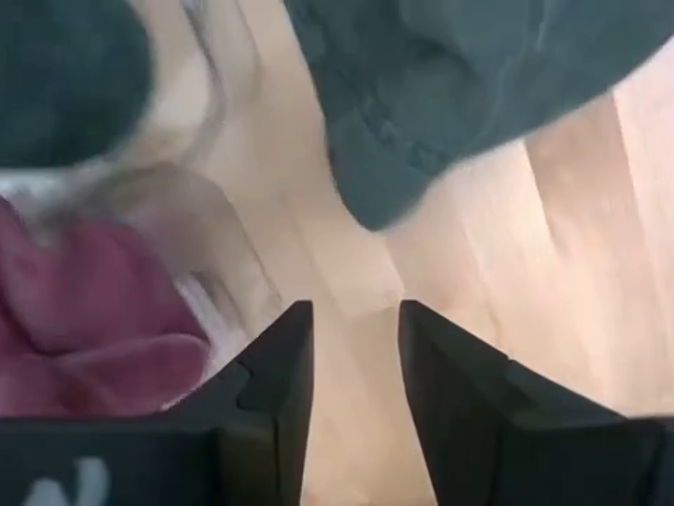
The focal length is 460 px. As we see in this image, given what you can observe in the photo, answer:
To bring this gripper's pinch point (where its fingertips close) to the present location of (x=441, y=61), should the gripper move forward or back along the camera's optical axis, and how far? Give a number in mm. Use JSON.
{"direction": "forward", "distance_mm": 79}

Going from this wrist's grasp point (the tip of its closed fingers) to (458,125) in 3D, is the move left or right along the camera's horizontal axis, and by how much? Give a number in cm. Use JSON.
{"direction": "right", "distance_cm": 4.9}

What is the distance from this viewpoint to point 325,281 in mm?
302

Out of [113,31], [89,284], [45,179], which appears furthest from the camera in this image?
[45,179]

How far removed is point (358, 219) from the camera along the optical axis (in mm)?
233

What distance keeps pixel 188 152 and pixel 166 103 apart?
31 mm

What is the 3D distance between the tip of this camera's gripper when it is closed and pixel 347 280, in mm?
190

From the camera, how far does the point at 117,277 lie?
0.192 m

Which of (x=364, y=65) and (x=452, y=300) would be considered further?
(x=452, y=300)

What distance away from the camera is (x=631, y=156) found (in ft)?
0.841

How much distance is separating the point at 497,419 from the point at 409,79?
0.163 metres

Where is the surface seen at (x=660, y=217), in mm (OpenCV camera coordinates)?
(184, -21, 267)

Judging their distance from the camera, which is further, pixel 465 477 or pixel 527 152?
pixel 527 152

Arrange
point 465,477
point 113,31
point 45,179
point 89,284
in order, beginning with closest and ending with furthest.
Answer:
point 465,477 < point 89,284 < point 113,31 < point 45,179

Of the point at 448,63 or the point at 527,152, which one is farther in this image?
the point at 527,152

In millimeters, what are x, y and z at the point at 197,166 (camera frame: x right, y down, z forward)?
(-87, -54, 279)

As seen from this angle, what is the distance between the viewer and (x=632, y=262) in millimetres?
279

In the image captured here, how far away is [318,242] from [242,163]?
0.223 feet

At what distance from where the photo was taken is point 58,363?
18.1 centimetres

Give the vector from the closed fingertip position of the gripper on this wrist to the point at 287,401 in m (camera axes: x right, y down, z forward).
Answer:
(-0.012, 0.003, -0.046)

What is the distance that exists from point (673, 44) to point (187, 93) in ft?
0.846

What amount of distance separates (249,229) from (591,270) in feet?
0.699

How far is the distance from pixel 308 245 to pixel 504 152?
5.06 inches

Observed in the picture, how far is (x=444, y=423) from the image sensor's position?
7.9 centimetres

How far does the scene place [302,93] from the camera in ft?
0.846

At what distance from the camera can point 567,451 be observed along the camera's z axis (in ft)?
0.156

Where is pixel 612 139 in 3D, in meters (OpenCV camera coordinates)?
(0.150, -0.062, 0.254)
